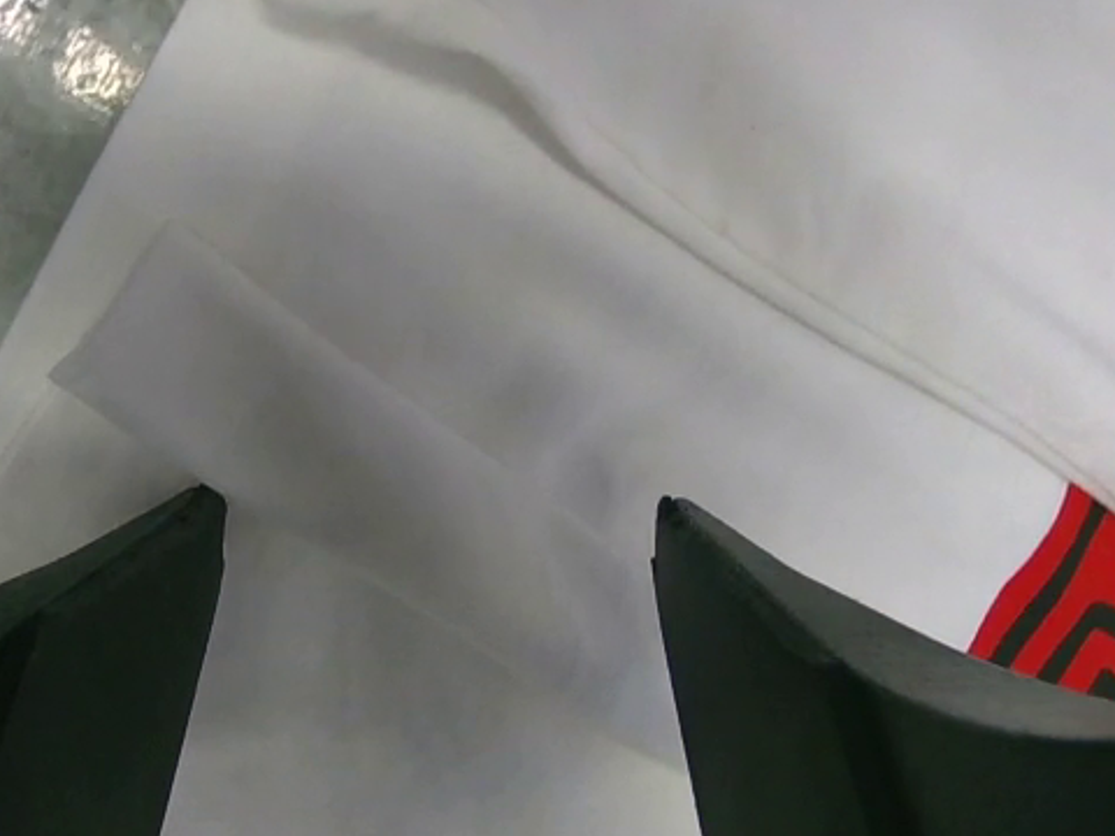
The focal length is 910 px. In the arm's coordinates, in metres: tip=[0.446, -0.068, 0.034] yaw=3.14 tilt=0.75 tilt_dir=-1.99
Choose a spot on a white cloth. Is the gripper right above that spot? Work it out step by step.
White cloth: pixel (412, 335)
Where the gripper would land: (404, 481)
Error right in the picture ≈ 0.002 m
Error up in the picture ≈ 0.026 m
Picture right, in the arm's axes = (cos(yaw), sin(yaw)) = (cos(3.14), sin(3.14)) = (-1.000, 0.002)
Picture up, in the arm's axes = (-sin(yaw), cos(yaw)) = (-0.002, -1.000)
Move = error right * picture right + error up * picture up = 0.002 * (-1.000, 0.002) + 0.026 * (-0.002, -1.000) = (-0.002, -0.026) m
Target = tip + move = (0.446, -0.068) + (-0.002, -0.026) = (0.444, -0.094) m
Distance to move = sqrt((-0.002)^2 + (-0.026)^2) = 0.026 m
Lined up (within 0.02 m)? 0.026 >= 0.02, so no
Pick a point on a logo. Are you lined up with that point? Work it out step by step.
Logo: pixel (1109, 618)
Where the gripper would land: (404, 481)
Error right in the picture ≈ 0.189 m
Error up in the picture ≈ -0.055 m
Picture right, in the arm's axes = (cos(yaw), sin(yaw)) = (cos(3.14), sin(3.14)) = (-1.000, 0.002)
Picture up, in the arm's axes = (-sin(yaw), cos(yaw)) = (-0.002, -1.000)
Move = error right * picture right + error up * picture up = 0.189 * (-1.000, 0.002) + (-0.055) * (-0.002, -1.000) = (-0.189, 0.055) m
Target = tip + move = (0.446, -0.068) + (-0.189, 0.055) = (0.257, -0.013) m
Distance to move = sqrt((-0.189)^2 + 0.055^2) = 0.197 m
Lined up (within 0.02 m)? 0.197 >= 0.02, so no
